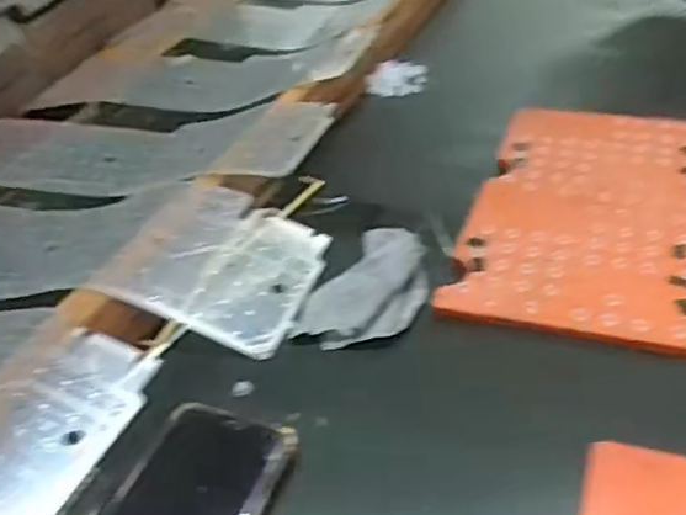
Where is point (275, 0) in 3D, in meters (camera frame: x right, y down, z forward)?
(-0.090, -0.344, 1.035)

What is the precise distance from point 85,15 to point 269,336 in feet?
1.931

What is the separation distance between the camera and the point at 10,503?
1.322ft

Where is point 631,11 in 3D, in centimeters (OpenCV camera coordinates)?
(32.7, -27.9, 85.5)

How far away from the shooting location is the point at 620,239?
0.535 m

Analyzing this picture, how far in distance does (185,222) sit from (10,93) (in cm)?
37.9

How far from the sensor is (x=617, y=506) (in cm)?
37.6

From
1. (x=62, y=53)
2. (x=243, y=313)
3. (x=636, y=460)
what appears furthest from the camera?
(x=62, y=53)

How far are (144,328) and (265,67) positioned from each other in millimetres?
395

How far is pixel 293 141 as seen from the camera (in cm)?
61.1

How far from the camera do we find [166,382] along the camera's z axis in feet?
1.571

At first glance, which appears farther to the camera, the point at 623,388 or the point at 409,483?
the point at 623,388

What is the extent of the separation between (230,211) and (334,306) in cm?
11.7

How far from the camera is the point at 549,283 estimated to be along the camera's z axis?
506mm

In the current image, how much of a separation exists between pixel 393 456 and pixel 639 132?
352mm

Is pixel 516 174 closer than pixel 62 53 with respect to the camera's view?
Yes

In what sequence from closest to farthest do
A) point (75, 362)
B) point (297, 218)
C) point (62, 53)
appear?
point (75, 362) < point (297, 218) < point (62, 53)

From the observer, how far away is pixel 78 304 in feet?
1.651

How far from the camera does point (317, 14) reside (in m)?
1.000

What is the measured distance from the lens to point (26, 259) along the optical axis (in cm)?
60.8

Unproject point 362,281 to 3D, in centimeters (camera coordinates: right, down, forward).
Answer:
(1.4, 1.7, 52.9)

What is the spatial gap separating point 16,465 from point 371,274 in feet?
0.800

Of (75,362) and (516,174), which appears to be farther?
(516,174)
